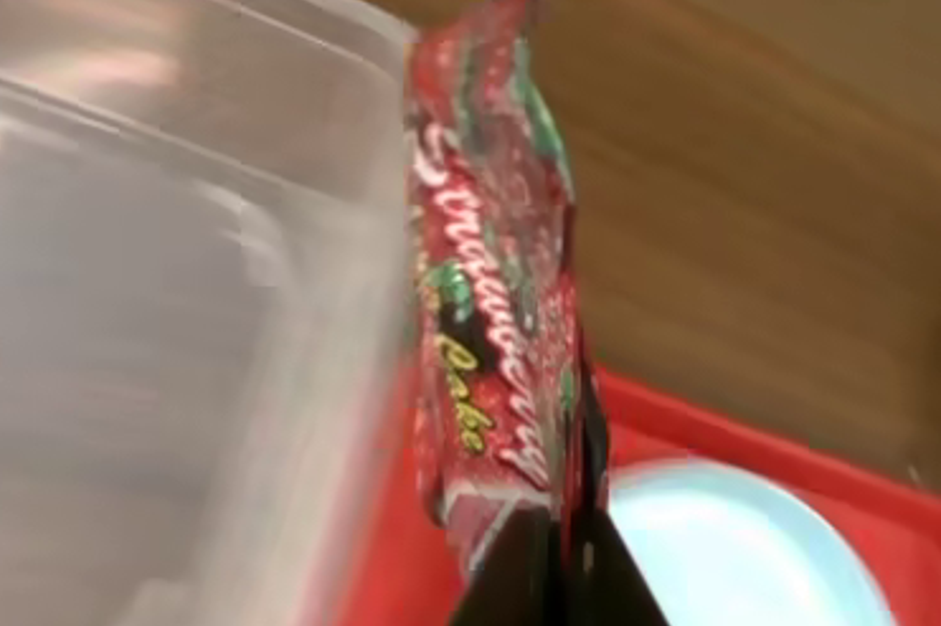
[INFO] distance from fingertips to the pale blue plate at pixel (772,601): 251mm
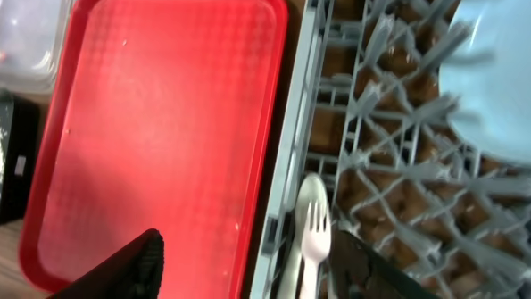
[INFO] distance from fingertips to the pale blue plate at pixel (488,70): 258mm
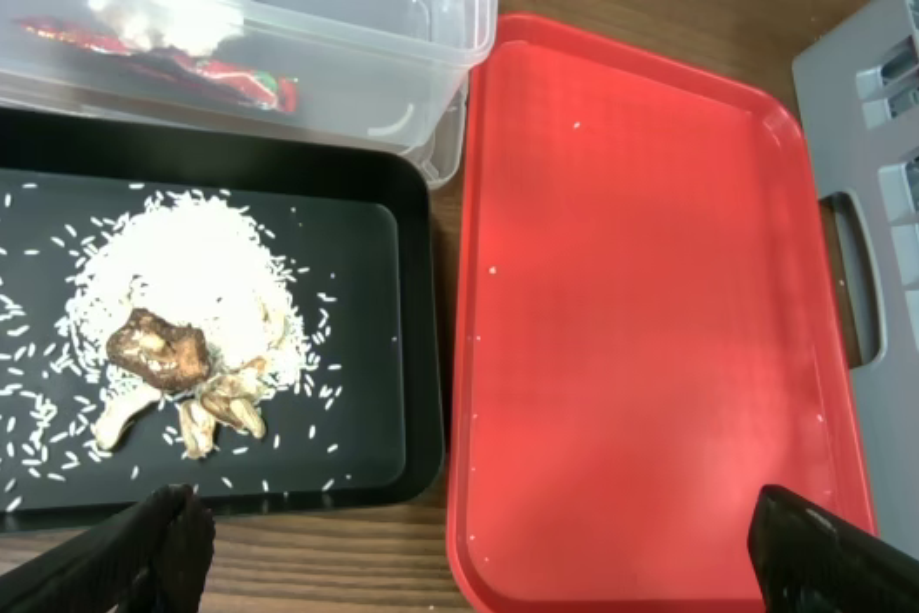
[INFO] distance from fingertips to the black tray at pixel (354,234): 262mm
